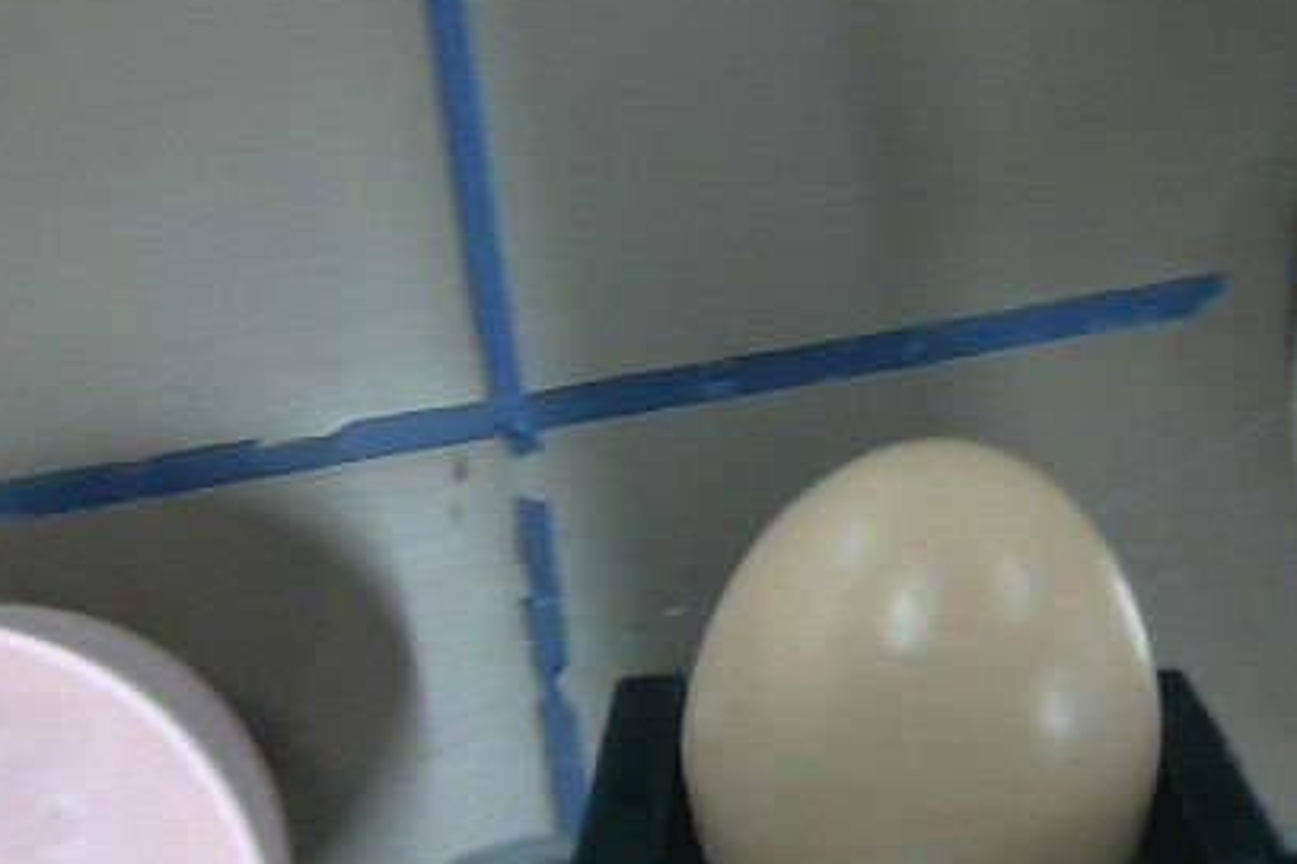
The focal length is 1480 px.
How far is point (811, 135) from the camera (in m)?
0.357
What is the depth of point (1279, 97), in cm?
36.2
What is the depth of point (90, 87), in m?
0.348
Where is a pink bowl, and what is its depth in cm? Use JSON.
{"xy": [14, 805], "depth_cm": 33.5}
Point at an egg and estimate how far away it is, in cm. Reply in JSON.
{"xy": [919, 725], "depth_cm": 13.0}
